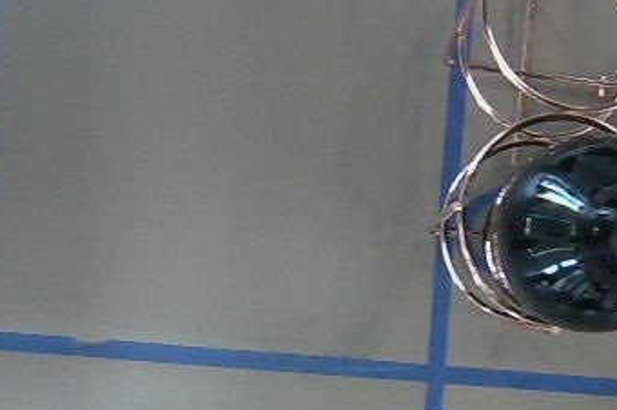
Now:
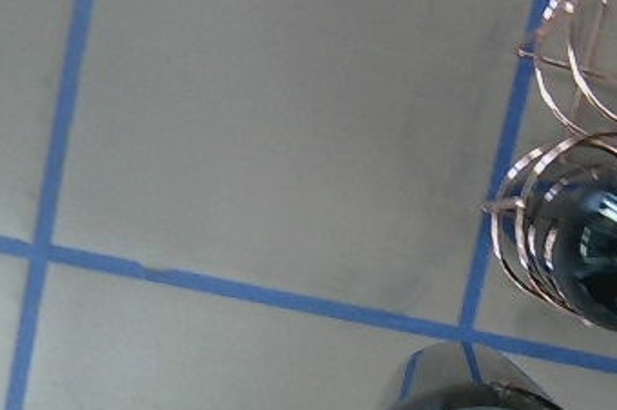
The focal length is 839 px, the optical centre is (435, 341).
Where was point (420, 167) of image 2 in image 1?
[363, 199]
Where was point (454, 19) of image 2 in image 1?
[378, 39]
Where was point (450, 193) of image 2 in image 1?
[400, 221]
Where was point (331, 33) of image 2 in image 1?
[250, 71]
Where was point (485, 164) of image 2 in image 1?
[431, 185]
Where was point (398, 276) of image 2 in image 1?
[356, 318]
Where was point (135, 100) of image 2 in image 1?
[51, 168]
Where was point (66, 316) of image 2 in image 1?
[3, 407]
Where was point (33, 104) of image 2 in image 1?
out of view
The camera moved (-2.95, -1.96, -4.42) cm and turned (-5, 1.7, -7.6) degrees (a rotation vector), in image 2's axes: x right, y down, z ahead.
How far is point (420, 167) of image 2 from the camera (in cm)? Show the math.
Match in image 1: (363, 199)
Lens distortion: small
Corrected for the turn = (363, 199) rotated by (5, -1.7, 7.6) degrees = (361, 112)
Disparity in x = 361 - 420 = -59 px
Pixels from centre = 361 - 435 = -74 px
Depth = (focal length * move right - pixels from centre * move ahead) / disparity = (839 * (-2.95) - (-74) * (-4.42)) / (-59) = (-2475.05 - 327.08) / (-59) = -2802.13 / (-59) = 47.5 cm
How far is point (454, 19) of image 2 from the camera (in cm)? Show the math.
Match in image 1: (378, 39)
Lens distortion: small
Corrected for the turn = (378, 39) rotated by (5, -1.7, 7.6) degrees = (397, -54)
Disparity in y = -54 - 19 = -73 px
Pixels from centre = -54 - 341 = -395 px
Depth = (focal length * move down - pixels from centre * move ahead) / disparity = (839 * (-1.96) - (-395) * (-4.42)) / (-73) = (-1644.44 - 1745.9) / (-73) = -3390.34 / (-73) = 46.4 cm
